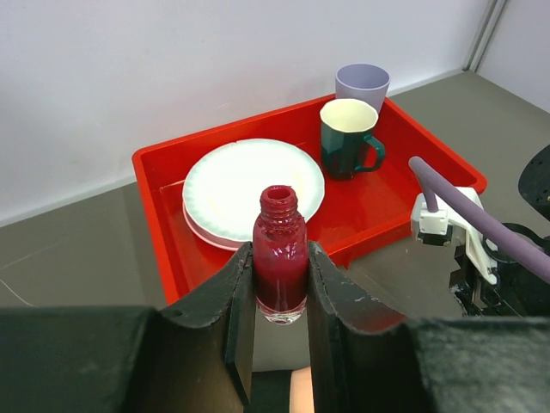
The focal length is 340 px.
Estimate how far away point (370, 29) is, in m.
0.641
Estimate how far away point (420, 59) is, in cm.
75.5
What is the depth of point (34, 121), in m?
0.483
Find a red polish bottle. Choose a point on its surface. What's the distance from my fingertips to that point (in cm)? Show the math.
Where the fingertips would meet: at (281, 250), depth ≈ 14.9 cm
Red polish bottle: at (279, 238), depth ≈ 11.3 cm
Forward = object depth - fingertip depth = 11.3 - 14.9 = -3.6 cm
Right of the fingertips ≈ -0.1 cm
Down from the fingertips ≈ -0.9 cm
Total distance = √(forward² + right² + down²) = √((-3.6)² + (-0.1)² + (-0.9)²) = 3.7 cm
